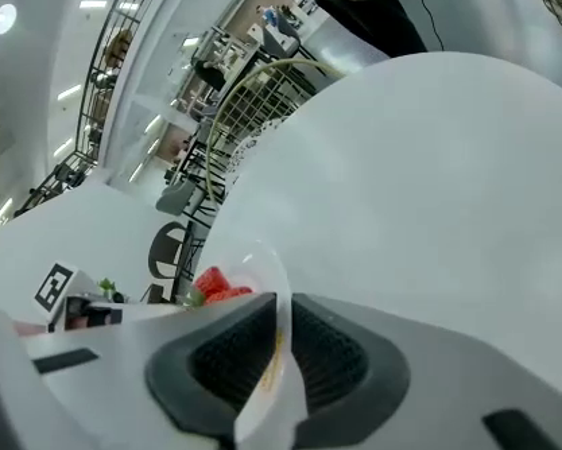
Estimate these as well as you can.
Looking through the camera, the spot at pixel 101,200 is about 272 cm away.
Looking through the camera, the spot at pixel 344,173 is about 19 cm away.
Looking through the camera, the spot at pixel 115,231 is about 262 cm away.
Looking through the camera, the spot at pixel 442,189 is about 11 cm away.
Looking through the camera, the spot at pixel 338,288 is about 15 cm away.
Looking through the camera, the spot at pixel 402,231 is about 12 cm away.
